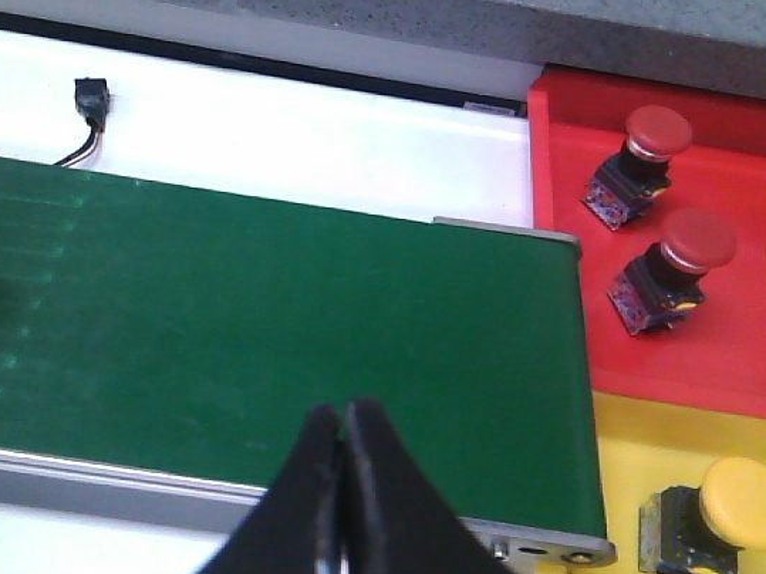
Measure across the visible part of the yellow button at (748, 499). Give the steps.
Actual size ~ 3.6 cm
Endpoints: (748, 459), (748, 547)
Size in pixels = 547 - 459 = 88 px
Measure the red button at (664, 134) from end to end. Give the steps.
Actual size ~ 3.6 cm
Endpoints: (638, 108), (681, 151)
Size in pixels = sqrt((681 - 638)**2 + (151 - 108)**2) = 61 px
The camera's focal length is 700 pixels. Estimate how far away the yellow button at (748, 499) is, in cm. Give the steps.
Depth = focal length * actual size / size in pixels = 700 * 3.6 / 88 = 28.6 cm
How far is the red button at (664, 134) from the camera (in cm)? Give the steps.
Depth = focal length * actual size / size in pixels = 700 * 3.6 / 61 = 41.3 cm
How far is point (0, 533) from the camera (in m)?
0.322
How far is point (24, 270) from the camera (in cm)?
32.3
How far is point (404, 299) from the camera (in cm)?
33.5
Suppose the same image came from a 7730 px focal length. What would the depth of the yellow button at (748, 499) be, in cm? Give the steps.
Depth = focal length * actual size / size in pixels = 7730 * 3.6 / 88 = 316.2 cm
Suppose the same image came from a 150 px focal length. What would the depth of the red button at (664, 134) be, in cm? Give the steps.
Depth = focal length * actual size / size in pixels = 150 * 3.6 / 61 = 8.9 cm
